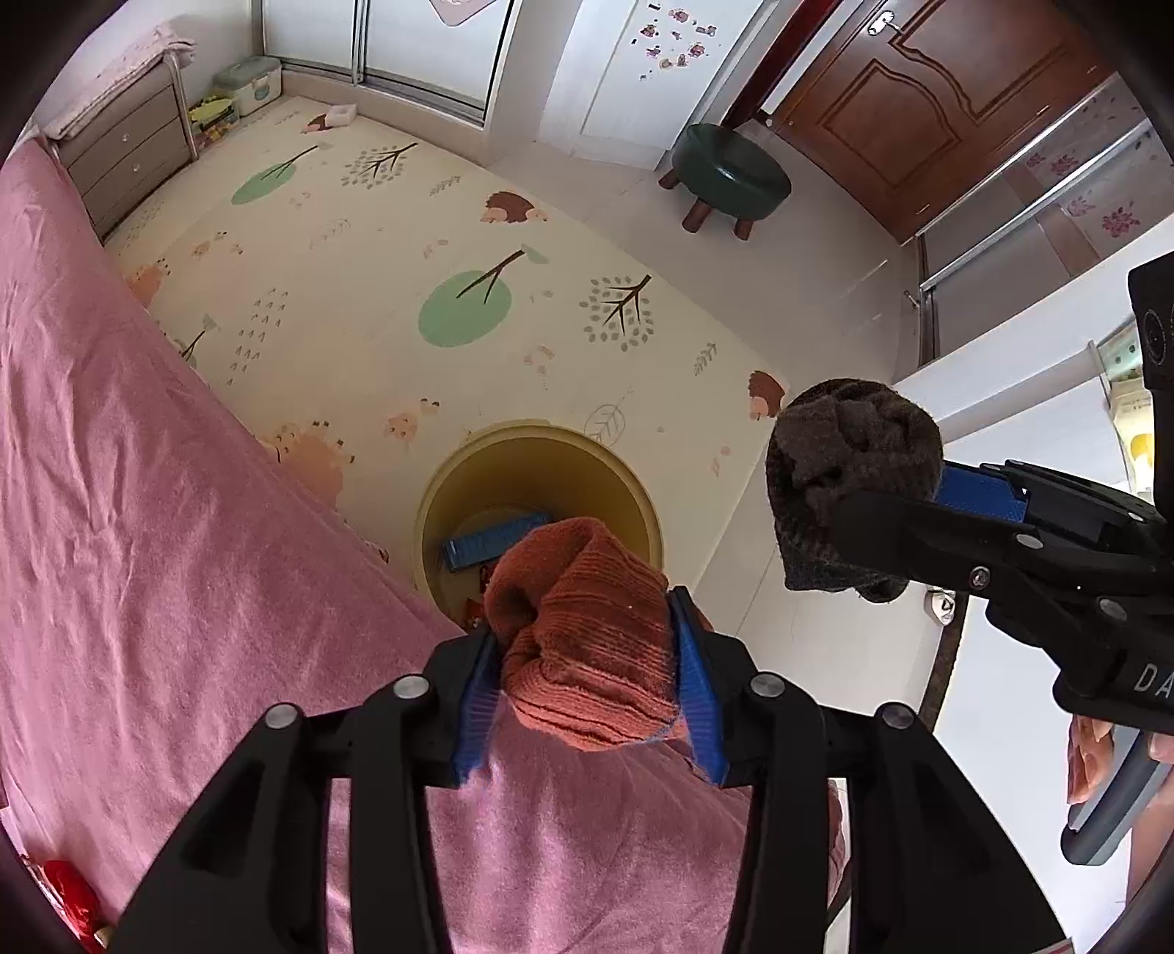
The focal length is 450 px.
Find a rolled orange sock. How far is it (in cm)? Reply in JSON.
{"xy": [587, 630], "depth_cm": 9.0}
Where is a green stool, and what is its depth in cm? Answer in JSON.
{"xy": [729, 175], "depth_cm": 89.6}
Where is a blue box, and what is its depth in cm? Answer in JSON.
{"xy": [487, 547], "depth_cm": 67.7}
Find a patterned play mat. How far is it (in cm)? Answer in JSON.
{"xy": [439, 293], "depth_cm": 81.2}
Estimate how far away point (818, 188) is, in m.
1.504
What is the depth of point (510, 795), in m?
0.189
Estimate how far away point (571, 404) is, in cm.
83.5
